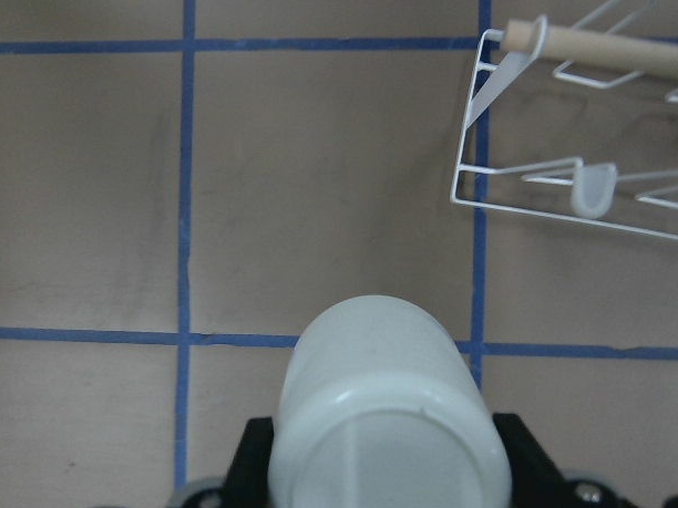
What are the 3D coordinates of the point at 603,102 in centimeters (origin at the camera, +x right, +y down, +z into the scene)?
(20.5, -11.8, 39.3)

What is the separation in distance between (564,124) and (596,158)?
3.7 centimetres

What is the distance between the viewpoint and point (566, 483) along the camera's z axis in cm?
11.2

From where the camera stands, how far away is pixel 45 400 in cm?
43.5

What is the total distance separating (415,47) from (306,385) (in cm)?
33.7

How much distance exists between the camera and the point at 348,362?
0.461 feet

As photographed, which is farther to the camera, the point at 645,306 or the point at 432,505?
the point at 645,306

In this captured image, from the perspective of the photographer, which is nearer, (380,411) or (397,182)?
(380,411)

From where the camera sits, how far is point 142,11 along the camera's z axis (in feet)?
1.377

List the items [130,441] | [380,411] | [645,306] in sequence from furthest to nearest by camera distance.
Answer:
[130,441] → [645,306] → [380,411]

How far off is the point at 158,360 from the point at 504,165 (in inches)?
12.67

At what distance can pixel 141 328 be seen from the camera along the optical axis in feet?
1.402

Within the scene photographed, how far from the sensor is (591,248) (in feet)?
1.307

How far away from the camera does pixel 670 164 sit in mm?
391

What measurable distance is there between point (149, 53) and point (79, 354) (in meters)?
0.257

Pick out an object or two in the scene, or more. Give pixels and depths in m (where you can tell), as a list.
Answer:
- rack (574, 183)
- cup (386, 422): 0.128 m

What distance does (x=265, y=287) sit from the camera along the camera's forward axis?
0.419 m

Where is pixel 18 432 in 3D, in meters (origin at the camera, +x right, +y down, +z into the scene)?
(-0.272, 0.152, 0.438)
